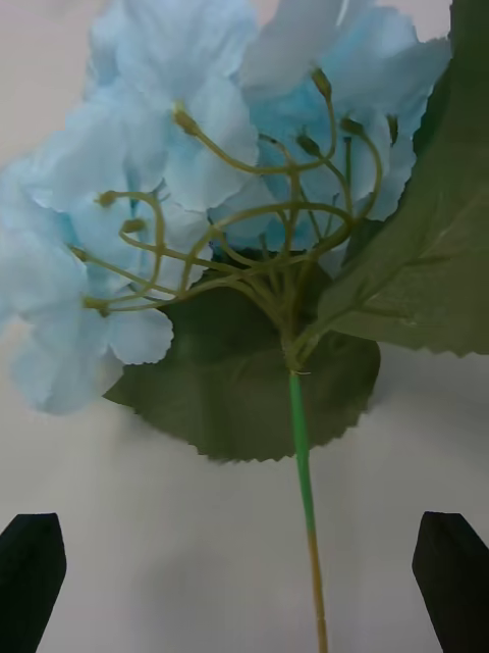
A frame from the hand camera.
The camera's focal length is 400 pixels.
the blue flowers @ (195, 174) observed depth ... 11.3 cm.
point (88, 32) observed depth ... 24.3 cm.
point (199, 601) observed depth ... 13.8 cm.
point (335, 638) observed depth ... 13.1 cm.
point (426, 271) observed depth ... 10.8 cm.
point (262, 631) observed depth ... 13.4 cm.
